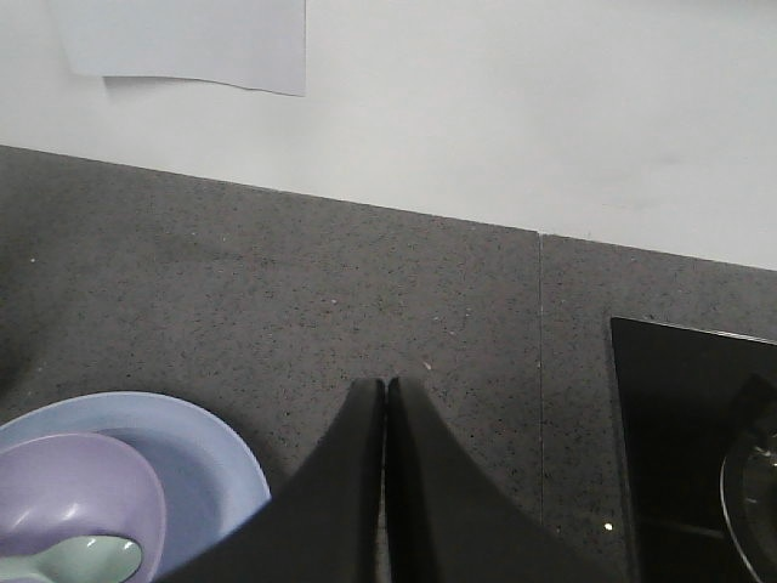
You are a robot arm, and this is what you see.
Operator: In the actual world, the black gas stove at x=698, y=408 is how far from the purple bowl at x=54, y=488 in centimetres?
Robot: 45 cm
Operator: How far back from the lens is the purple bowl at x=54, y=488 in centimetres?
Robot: 37 cm
